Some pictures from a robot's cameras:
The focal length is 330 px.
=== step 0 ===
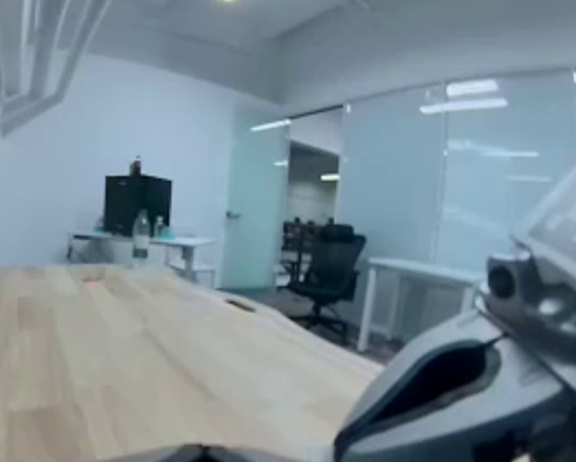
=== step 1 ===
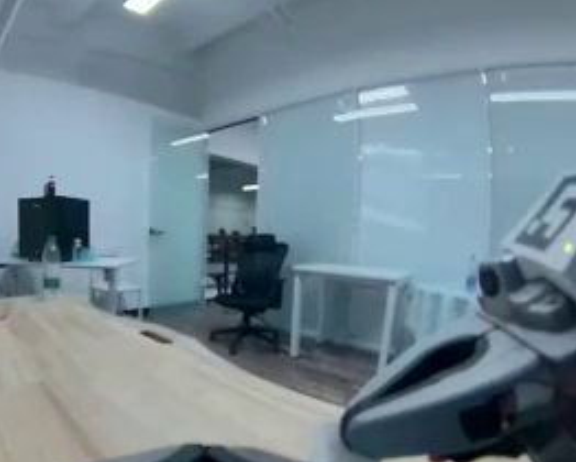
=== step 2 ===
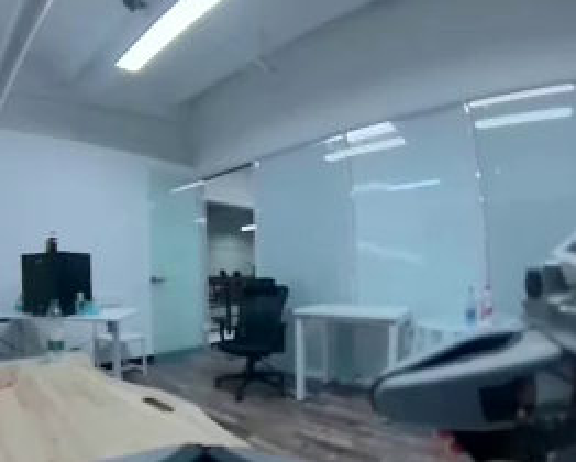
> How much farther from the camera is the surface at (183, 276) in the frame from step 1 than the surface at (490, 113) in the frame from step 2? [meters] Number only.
1.37
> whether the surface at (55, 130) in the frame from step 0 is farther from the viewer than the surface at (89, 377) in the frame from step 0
yep
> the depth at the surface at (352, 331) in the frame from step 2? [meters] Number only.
3.18
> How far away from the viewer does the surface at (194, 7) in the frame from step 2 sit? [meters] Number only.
2.15
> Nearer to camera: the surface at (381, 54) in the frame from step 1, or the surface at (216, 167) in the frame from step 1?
surface at (381, 54) in the frame from step 1
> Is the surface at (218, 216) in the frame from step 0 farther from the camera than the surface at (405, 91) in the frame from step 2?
yep
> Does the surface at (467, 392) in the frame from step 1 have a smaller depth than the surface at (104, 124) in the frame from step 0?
yep
